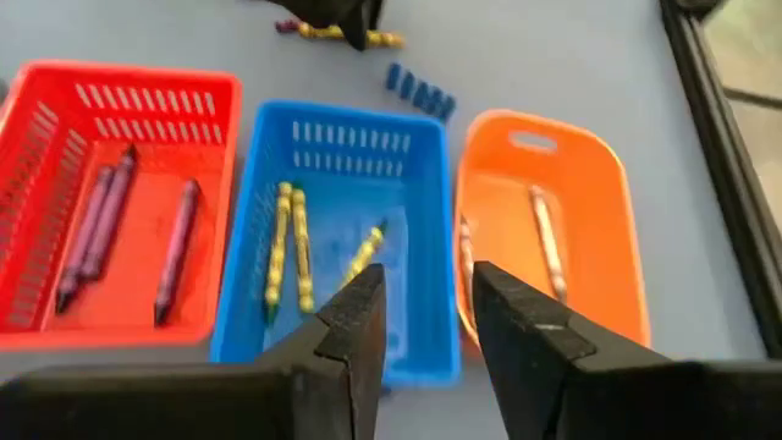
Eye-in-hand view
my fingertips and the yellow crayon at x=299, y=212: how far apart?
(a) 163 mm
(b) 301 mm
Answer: a
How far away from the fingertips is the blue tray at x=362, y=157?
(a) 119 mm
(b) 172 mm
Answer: b
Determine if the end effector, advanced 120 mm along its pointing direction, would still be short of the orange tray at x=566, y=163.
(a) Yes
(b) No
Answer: a
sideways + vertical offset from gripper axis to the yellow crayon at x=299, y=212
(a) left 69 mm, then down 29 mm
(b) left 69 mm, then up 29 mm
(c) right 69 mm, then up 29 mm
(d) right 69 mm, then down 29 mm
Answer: a
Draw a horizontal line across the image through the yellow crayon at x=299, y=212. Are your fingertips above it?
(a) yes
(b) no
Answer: b
